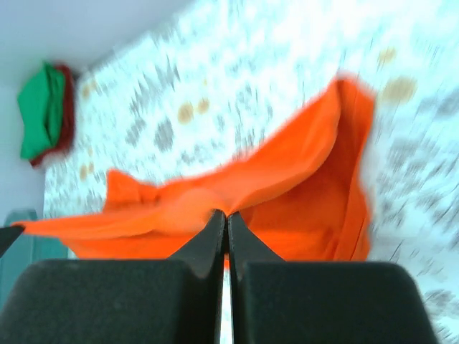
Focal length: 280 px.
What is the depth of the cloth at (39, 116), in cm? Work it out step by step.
Actual span: about 22.6 cm
Opposite edges: (37, 155), (43, 64)
Span in pixels = sqrt((43 - 37)^2 + (155 - 64)^2) = 91 px
Distance = focal length * actual span / span in pixels = 280 * 22.6 / 91 = 69.5 cm
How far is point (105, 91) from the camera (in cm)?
62.9
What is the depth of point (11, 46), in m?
0.626
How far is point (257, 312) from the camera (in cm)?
3.1
